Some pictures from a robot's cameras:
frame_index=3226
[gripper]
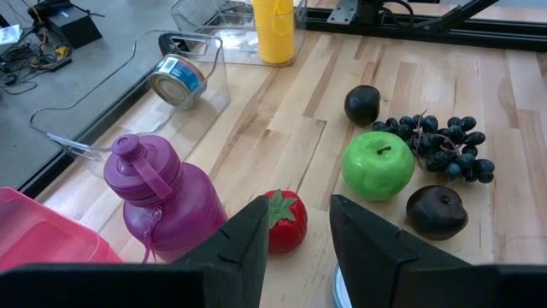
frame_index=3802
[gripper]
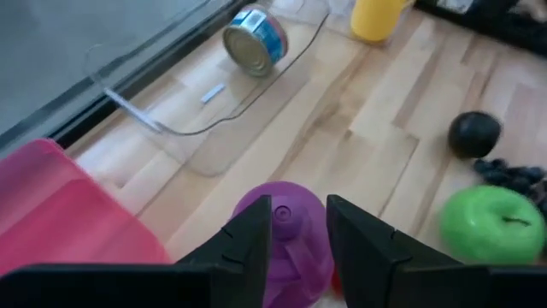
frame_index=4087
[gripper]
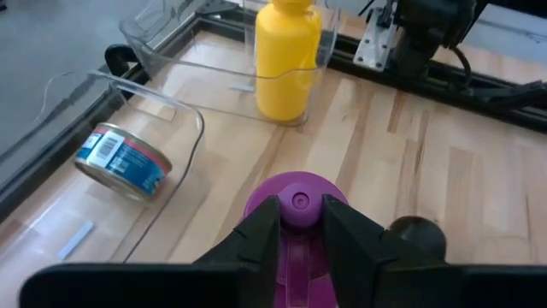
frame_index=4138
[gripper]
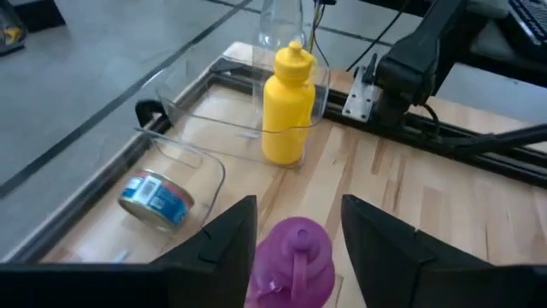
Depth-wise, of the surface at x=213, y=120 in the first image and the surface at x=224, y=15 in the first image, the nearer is the surface at x=213, y=120 in the first image.
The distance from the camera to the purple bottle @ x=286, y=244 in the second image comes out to 11.3 cm.
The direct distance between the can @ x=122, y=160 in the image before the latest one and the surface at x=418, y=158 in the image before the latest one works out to 35.0 cm.
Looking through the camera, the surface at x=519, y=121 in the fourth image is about 56.7 cm away.
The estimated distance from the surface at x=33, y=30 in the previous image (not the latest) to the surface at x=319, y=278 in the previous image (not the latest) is 260.8 cm.
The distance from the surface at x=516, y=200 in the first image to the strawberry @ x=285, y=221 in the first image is 28.0 cm.
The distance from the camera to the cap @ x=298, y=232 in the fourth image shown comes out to 18.5 cm.
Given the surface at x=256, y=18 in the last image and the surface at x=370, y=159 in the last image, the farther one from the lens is the surface at x=256, y=18 in the last image.
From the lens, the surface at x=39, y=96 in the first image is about 216.2 cm away.
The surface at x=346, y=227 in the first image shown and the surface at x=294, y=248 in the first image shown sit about 21.6 cm from each other.
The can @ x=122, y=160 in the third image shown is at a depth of 25.0 cm.
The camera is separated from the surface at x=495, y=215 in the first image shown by 31.4 cm.
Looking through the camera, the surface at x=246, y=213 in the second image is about 8.7 cm away.
